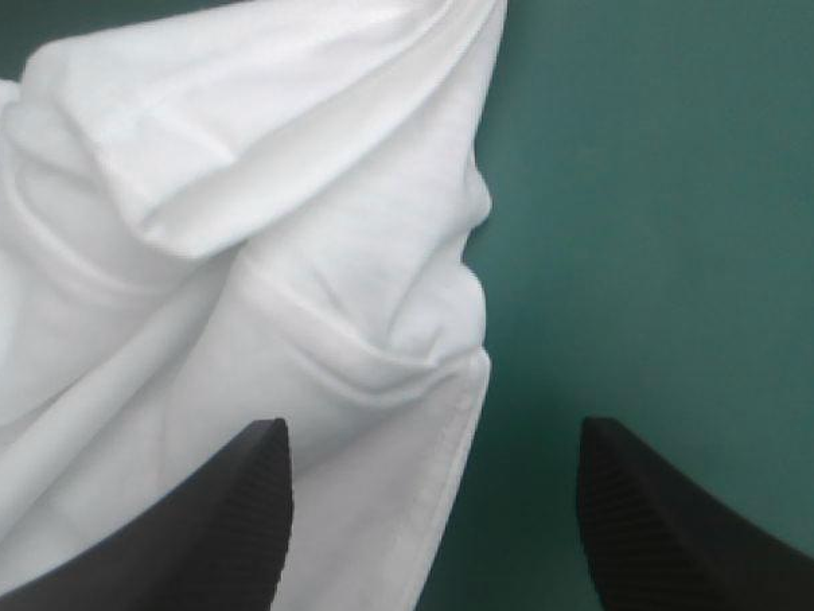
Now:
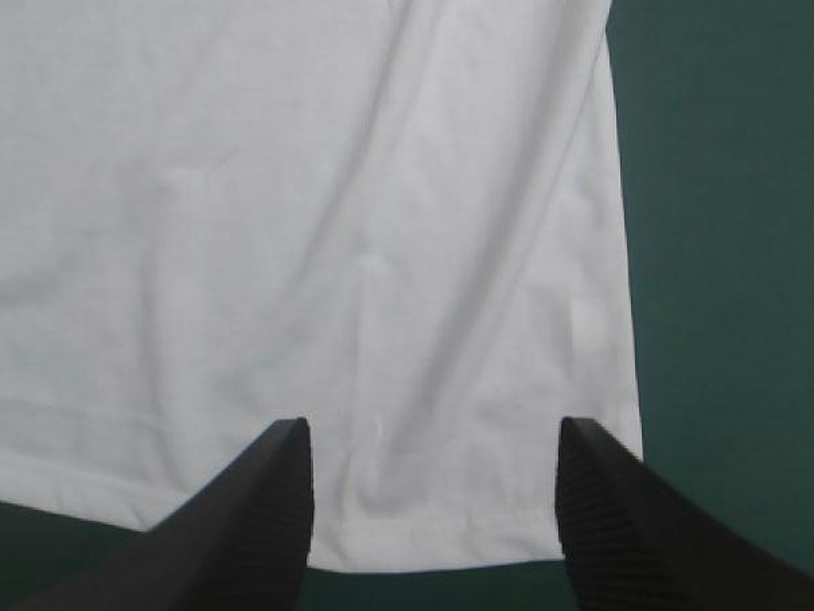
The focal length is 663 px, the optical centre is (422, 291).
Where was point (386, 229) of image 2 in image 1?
out of view
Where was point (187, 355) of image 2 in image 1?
out of view
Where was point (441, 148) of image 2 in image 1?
out of view
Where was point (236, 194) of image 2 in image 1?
out of view
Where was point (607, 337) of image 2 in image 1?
out of view
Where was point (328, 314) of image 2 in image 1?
out of view
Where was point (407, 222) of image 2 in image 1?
out of view
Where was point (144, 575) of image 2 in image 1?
on the gripper
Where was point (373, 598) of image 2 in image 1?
out of view
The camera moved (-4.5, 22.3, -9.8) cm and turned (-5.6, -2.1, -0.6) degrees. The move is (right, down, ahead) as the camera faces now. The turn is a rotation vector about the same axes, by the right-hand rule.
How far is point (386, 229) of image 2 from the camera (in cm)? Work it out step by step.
In image 1: out of view, so can't triangulate
Depth ≈ 28.0 cm
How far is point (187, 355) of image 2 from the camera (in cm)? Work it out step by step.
In image 1: out of view, so can't triangulate
Depth ≈ 28.7 cm
